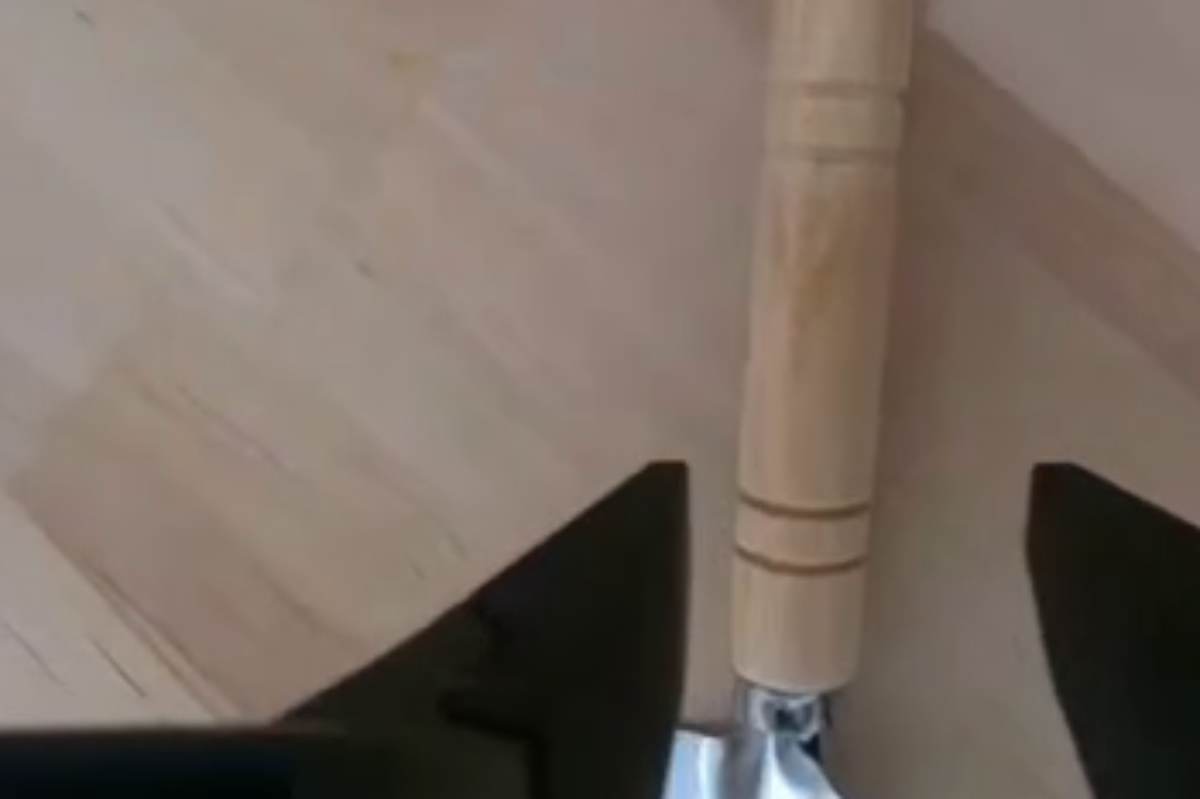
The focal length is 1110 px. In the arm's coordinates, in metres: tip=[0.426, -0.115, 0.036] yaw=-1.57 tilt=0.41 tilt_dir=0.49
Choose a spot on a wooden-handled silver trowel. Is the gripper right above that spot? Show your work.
Wooden-handled silver trowel: pixel (814, 248)
Where the gripper would land: (903, 474)
Offset right in the picture: about -0.009 m
Offset up in the picture: about 0.029 m
Picture right, in the arm's axes = (cos(yaw), sin(yaw)) = (cos(-1.57), sin(-1.57)) = (0.001, -1.000)
Picture up, in the arm's axes = (-sin(yaw), cos(yaw)) = (1.000, 0.001)
Move = offset right * picture right + offset up * picture up = -0.009 * (0.001, -1.000) + 0.029 * (1.000, 0.001) = (0.029, 0.009) m
Target = tip + move = (0.426, -0.115) + (0.029, 0.009) = (0.455, -0.106) m
Length of the move = sqrt(0.029^2 + 0.009^2) = 0.030 m
Lined up (within 0.02 m)? 0.030 >= 0.02, so no
